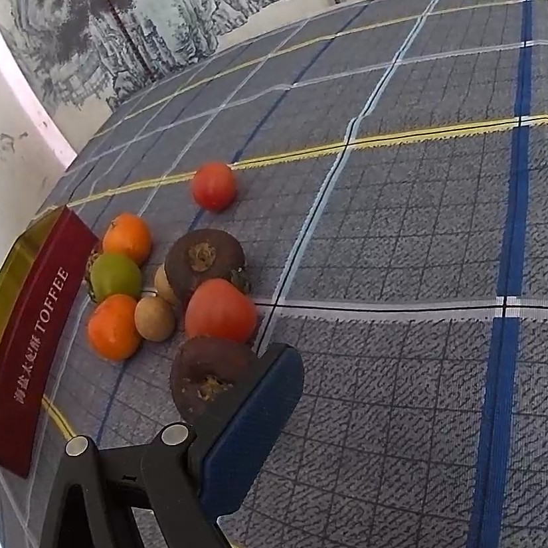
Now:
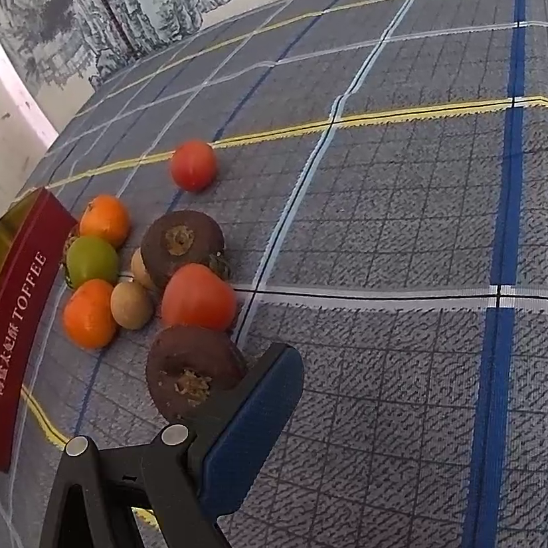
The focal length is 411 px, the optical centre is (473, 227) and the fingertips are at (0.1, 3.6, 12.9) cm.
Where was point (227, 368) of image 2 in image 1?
[248, 376]
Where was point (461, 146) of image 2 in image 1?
[471, 165]
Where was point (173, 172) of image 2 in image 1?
[193, 192]
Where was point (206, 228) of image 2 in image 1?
[228, 245]
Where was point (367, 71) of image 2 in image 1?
[380, 93]
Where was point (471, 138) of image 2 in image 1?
[479, 157]
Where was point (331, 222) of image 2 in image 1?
[347, 239]
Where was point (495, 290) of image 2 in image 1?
[502, 301]
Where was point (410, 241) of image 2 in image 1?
[422, 256]
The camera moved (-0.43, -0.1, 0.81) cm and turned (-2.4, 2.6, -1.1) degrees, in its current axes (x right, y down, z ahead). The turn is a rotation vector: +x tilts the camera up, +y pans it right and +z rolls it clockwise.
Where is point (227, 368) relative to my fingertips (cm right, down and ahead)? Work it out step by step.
Same point in image 1: (248, 376)
Lens distortion: large, but it has little effect on this depth
With the camera's turn undone = (248, 376) rotated by (2.4, -2.6, 1.1) degrees = (224, 356)
Disparity in y = 356 - 368 = -12 px
Pixels from centre = 356 - 227 = 129 px
Depth = (focal length * move down - pixels from centre * move ahead) / disparity = (411 * (-0.1) - 129 * 0.81) / (-12) = (-41.1 - 104.49) / (-12) = -145.59 / (-12) = 12.1 cm
Right of the camera: about -8.8 cm
Down from the camera: about 5.0 cm
Offset = (right, down, depth) - fingertips = (-8.8, 5.0, 12.1) - (0.1, 3.6, 12.9) = (-8.9, 1.4, -0.8) cm
If I closed now, would that point be between the fingertips? no
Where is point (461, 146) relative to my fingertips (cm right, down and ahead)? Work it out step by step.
Same point in image 1: (471, 165)
Lens distortion: small
With the camera's turn undone = (471, 165) rotated by (2.4, -2.6, 1.1) degrees = (454, 147)
Disparity in x = 454 - 461 = -7 px, too small to triangulate
Estimated depth: about 18.8 cm
Right of the camera = (x - centre x) * depth / focal length = (461 - 473) * 18.8 / 411 = -0.5 cm
Down from the camera = (y - centre y) * depth / focal length = (146 - 227) * 18.8 / 411 = -3.7 cm
Offset = (right, down, depth) - fingertips = (-0.5, -3.7, 18.8) - (0.1, 3.6, 12.9) = (-0.6, -7.3, 5.9) cm
If I closed now, would that point be between the fingertips? no
